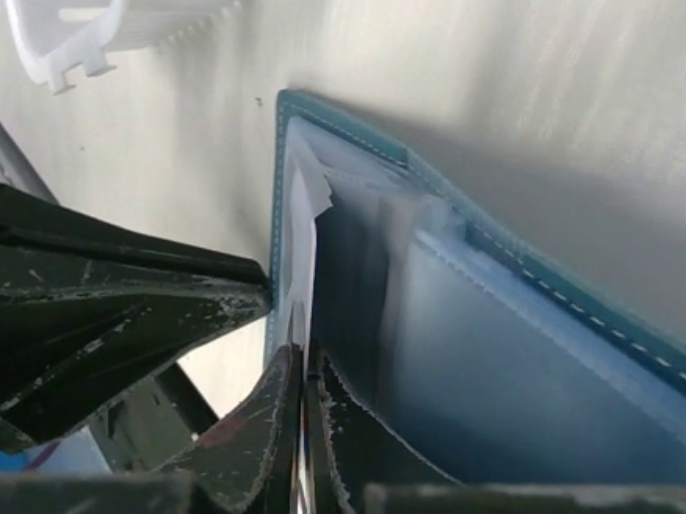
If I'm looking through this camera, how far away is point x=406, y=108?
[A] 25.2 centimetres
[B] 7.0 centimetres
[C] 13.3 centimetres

[C] 13.3 centimetres

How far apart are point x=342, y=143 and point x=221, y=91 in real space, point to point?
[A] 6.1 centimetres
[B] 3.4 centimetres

[A] 6.1 centimetres

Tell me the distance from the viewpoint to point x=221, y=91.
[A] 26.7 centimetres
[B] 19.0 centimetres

[B] 19.0 centimetres

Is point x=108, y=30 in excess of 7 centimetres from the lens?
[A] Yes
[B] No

[A] Yes

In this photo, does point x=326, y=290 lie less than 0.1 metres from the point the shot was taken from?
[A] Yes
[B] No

[B] No

